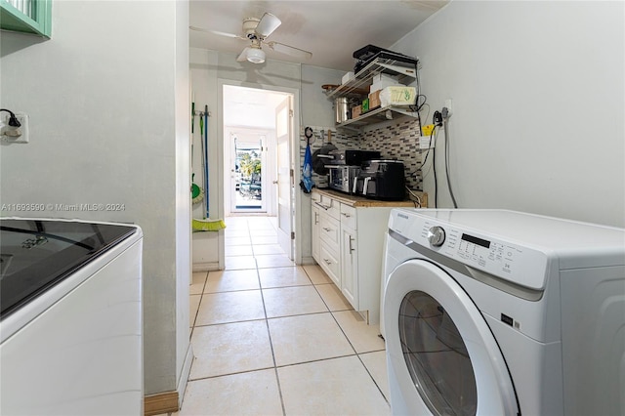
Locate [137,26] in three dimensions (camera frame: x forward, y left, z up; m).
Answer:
(1.08, 0.70, 0.72)

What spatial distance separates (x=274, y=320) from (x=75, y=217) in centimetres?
137

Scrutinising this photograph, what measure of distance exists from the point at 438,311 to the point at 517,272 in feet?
1.05

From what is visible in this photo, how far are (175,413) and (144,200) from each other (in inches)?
36.9

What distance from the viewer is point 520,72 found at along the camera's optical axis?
144cm

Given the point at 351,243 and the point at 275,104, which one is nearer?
the point at 351,243

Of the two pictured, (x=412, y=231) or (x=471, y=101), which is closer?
(x=412, y=231)

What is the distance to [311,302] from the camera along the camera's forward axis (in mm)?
2270

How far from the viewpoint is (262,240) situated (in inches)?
172

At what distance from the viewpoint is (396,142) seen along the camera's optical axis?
2.51 m

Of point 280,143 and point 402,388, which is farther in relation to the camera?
point 280,143

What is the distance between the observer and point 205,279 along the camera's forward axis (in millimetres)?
2719

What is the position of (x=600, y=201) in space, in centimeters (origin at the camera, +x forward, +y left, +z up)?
(113, -120, 3)

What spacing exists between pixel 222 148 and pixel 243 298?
1545mm

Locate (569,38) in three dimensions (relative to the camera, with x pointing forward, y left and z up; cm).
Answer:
(122, -116, 76)

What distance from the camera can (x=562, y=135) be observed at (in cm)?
126

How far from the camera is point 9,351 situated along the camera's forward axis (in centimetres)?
32

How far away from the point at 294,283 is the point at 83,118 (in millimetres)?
2050

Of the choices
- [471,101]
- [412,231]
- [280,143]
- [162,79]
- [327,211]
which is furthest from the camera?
[280,143]

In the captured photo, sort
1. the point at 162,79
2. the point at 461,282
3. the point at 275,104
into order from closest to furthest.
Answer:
the point at 461,282 → the point at 162,79 → the point at 275,104

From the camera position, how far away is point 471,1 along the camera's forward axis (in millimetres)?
1718

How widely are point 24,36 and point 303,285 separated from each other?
2.32 metres

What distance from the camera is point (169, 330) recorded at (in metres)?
1.17
